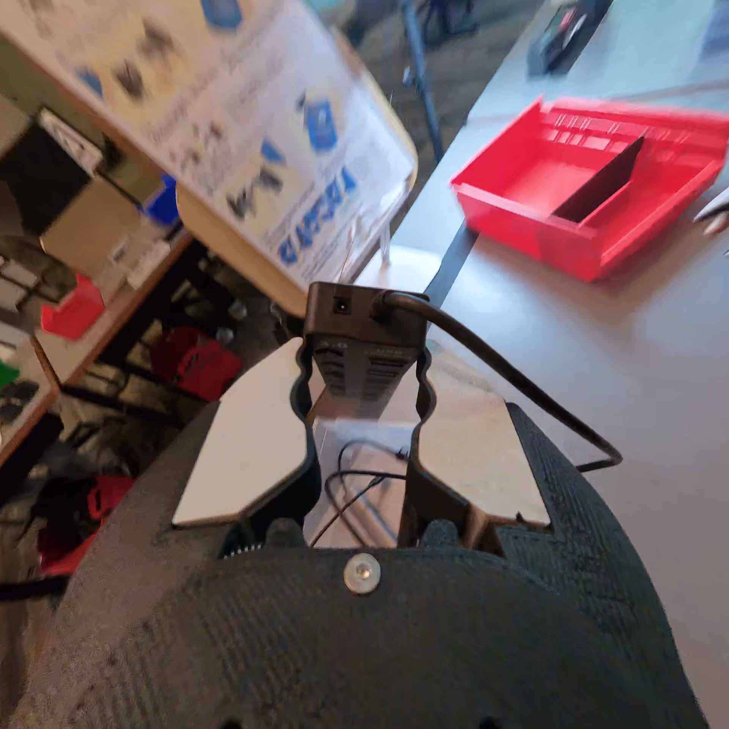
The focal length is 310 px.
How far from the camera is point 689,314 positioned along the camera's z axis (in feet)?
1.28

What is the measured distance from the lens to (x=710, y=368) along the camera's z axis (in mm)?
356

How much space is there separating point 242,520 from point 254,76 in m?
0.51

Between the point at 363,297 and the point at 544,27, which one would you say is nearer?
the point at 363,297

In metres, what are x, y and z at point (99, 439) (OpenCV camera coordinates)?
(-1.909, 0.541, 2.205)

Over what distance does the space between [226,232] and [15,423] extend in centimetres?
142.3

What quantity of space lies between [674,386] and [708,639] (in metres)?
0.24

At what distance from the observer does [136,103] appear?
0.33 metres

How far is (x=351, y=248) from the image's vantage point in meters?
0.47

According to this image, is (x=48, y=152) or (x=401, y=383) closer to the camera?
(x=401, y=383)

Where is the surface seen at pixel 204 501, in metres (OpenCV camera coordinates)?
(-0.034, 0.029, 0.064)

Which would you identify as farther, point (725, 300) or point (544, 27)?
point (544, 27)

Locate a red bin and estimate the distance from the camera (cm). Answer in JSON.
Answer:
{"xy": [524, 213], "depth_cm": 44.7}

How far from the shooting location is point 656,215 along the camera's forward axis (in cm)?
40.7

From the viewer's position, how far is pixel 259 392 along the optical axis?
3.75 inches

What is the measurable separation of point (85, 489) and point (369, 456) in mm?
1837

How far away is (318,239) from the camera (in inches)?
17.53

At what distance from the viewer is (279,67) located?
1.268ft
